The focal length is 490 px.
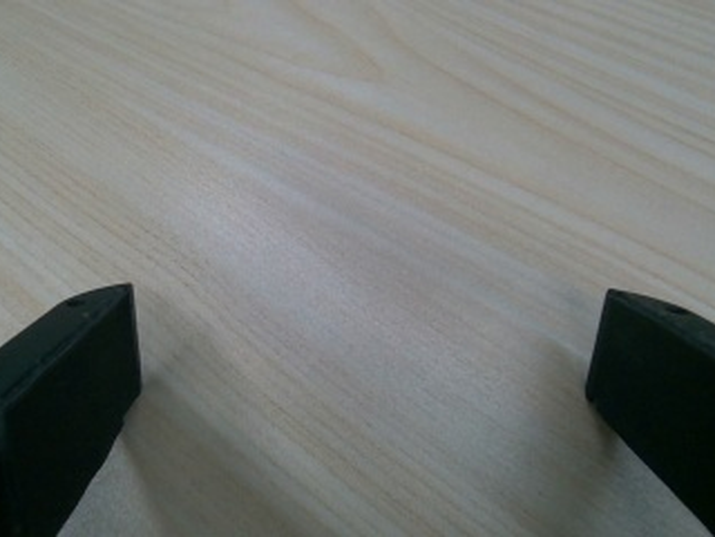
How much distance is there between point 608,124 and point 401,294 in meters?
0.08

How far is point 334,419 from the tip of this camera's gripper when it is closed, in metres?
0.03

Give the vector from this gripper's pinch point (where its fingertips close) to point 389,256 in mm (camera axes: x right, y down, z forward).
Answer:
(9, -9, 2)

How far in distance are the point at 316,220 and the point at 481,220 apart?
40mm

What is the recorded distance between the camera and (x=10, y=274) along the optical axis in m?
0.10

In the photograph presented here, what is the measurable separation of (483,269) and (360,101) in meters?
0.06

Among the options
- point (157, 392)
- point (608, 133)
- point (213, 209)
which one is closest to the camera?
point (157, 392)

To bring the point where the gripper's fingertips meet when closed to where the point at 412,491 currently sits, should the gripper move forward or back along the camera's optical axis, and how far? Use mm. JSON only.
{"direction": "back", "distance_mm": 20}

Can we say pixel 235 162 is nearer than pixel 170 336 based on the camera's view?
No

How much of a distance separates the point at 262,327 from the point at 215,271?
0.02 meters

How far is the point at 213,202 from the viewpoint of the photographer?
0.386 feet

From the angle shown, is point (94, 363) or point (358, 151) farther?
point (358, 151)

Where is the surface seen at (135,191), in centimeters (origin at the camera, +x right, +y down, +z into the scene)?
(-5.6, -1.9, 11.7)

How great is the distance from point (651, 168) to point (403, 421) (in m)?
0.10

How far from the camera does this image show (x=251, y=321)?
4.13 inches

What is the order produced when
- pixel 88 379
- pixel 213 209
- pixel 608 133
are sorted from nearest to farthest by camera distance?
pixel 88 379 < pixel 213 209 < pixel 608 133

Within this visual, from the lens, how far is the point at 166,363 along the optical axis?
0.325 ft

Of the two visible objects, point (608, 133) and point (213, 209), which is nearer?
point (213, 209)

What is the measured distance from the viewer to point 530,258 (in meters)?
0.12

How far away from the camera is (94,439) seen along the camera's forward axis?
0.07 metres

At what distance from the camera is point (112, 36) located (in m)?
0.14

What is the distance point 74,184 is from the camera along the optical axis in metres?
0.12

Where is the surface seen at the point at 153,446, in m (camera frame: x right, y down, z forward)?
(-0.040, 0.035, 0.092)

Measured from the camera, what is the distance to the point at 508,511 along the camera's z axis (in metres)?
0.09

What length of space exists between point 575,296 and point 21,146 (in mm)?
144

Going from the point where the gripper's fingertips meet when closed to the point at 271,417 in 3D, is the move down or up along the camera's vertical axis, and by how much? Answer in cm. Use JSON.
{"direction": "down", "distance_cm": 2.3}

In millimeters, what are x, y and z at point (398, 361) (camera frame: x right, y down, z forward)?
(8, 20, 104)
